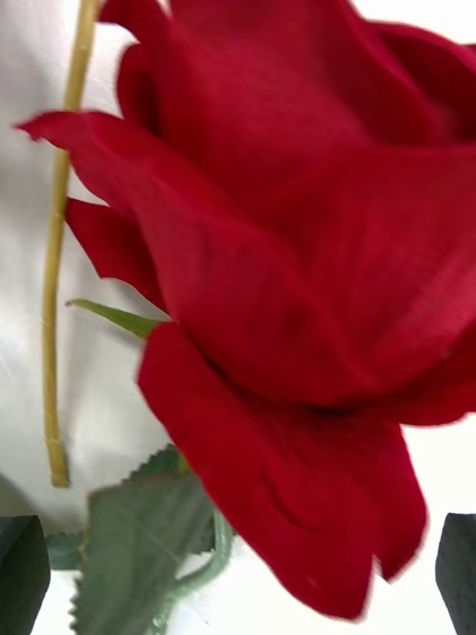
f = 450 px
Prompt: Looking at this photo, what's the depth of pixel [100, 214]?
Response: About 93 millimetres

Prompt: Is pixel [115, 46] nearer to the point the photo was taken from than pixel [49, 469]?
Response: Yes

Prompt: Need depth of pixel [295, 608] from the camera.
Response: About 129 millimetres

Prompt: Distance from pixel [76, 303] to pixel [169, 627]?
Response: About 99 millimetres

Prompt: Kindly provide the distance between pixel [115, 46] and pixel [100, 214].
Response: About 37 millimetres

Prompt: I'd like the distance from the camera to pixel [50, 22].
Response: About 93 millimetres

Prompt: Which of pixel [169, 627] and pixel [76, 303] is at the front, depth-wise?
Response: Pixel [76, 303]

Prompt: Between pixel [295, 608] and pixel [50, 22], what's the distance?
Response: About 163 millimetres

